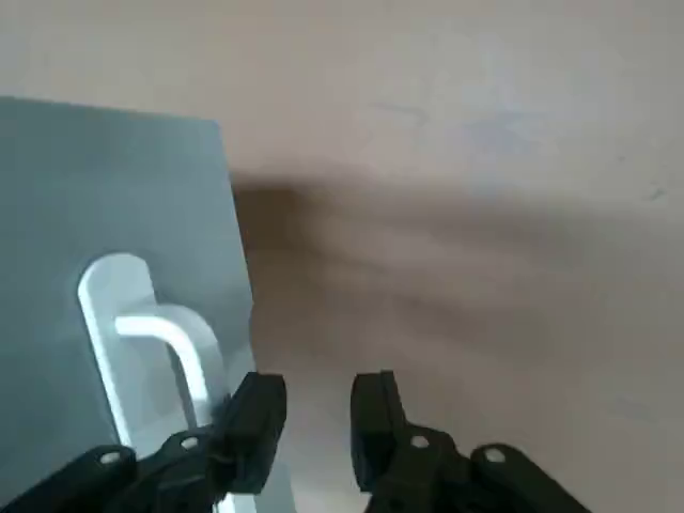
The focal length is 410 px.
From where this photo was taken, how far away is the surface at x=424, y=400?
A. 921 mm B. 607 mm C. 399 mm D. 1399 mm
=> C
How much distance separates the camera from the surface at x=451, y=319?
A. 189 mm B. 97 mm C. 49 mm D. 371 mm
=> D
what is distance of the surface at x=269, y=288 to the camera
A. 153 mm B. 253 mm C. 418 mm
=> C
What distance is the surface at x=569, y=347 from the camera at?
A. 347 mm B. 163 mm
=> A
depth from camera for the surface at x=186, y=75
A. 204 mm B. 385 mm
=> B
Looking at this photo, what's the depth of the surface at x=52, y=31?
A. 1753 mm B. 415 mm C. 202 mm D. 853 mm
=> B
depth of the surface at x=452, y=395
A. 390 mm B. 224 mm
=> A
